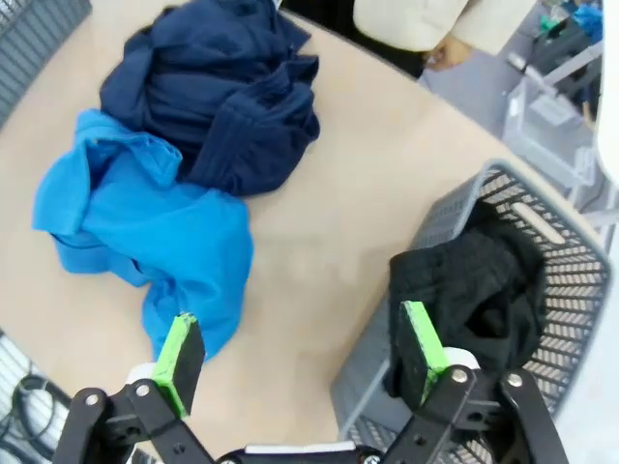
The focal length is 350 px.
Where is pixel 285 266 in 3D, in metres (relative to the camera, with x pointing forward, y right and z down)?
(0.392, -0.025, 0.026)

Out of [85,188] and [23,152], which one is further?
[23,152]

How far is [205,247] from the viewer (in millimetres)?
305

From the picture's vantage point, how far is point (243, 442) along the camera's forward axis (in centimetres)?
36.7

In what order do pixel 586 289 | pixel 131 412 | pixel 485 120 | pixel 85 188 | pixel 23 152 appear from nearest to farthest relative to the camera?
pixel 131 412
pixel 85 188
pixel 586 289
pixel 23 152
pixel 485 120

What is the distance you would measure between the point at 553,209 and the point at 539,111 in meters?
1.580

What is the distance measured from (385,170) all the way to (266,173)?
154 millimetres

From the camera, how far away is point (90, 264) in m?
0.340

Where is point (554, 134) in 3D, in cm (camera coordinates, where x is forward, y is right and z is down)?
(144.5, 126.7, -55.6)

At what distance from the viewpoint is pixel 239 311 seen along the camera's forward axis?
34.9 cm

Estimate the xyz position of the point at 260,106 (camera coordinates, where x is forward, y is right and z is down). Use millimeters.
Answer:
(300, -43, -122)

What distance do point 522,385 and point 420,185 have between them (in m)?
0.360

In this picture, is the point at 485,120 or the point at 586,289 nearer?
the point at 586,289

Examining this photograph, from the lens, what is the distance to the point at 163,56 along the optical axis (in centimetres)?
30.0

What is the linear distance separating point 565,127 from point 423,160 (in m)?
1.670

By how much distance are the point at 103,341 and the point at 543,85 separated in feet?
6.925

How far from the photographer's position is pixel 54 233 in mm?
297

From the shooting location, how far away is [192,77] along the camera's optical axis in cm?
29.6

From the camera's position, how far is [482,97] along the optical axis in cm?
145.0

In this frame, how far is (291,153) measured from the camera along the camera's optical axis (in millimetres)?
341

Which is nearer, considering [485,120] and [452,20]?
[452,20]

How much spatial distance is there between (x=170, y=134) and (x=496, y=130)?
5.189 feet

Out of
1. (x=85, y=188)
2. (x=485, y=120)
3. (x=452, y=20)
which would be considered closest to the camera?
(x=85, y=188)
